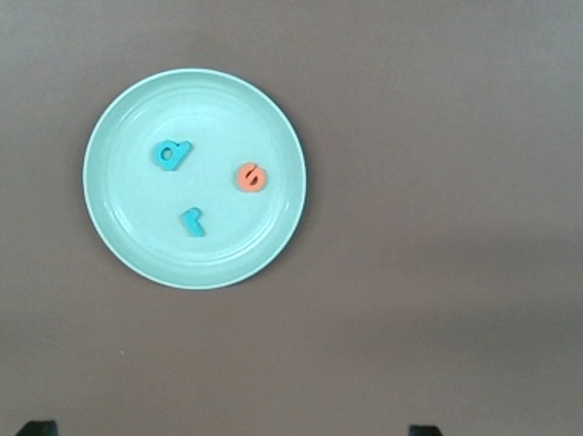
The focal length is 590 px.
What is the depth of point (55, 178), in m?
0.55
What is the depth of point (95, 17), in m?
0.52
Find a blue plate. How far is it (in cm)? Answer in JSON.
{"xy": [173, 211], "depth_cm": 55.2}
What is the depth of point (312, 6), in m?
0.52
